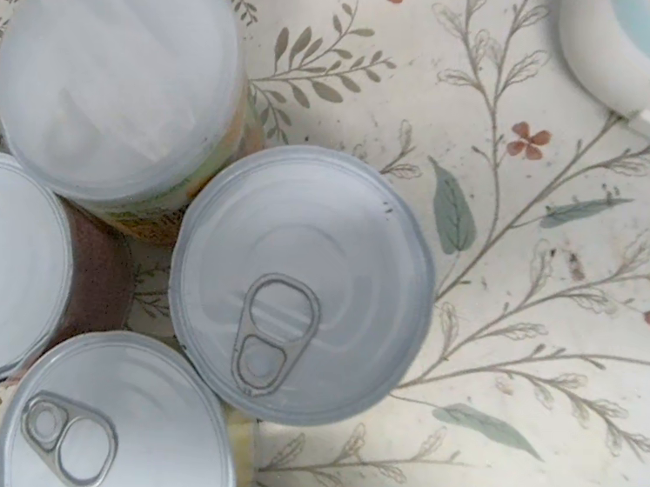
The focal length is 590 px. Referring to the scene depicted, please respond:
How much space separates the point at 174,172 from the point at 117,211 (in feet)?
0.096

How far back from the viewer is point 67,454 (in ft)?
0.536

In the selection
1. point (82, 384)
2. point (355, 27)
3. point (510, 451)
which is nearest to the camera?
point (82, 384)

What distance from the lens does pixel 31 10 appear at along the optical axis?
15.9 centimetres

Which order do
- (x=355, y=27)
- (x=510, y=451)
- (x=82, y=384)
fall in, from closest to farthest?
(x=82, y=384) < (x=510, y=451) < (x=355, y=27)

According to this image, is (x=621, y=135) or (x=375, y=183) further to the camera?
(x=621, y=135)

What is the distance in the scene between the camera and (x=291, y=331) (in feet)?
0.558

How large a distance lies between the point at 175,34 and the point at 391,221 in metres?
0.078

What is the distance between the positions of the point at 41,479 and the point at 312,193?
11.4 cm

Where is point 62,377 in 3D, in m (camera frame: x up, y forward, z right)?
(-0.039, 0.166, -0.080)

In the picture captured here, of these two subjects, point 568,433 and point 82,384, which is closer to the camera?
point 82,384

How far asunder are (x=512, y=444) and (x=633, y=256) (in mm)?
73

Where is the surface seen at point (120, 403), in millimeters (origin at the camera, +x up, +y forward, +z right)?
(-45, 166, -61)

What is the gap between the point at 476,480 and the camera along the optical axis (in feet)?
0.727

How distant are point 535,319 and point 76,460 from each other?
0.162 metres

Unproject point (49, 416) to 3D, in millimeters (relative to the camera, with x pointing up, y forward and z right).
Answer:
(-50, 165, -84)

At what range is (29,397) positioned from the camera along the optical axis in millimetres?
166

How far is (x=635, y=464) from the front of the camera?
0.732 feet

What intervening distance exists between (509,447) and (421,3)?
15.9 cm

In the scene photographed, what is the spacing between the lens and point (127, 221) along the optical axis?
183 mm

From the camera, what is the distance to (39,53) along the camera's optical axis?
0.158m

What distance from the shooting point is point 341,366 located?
169 millimetres
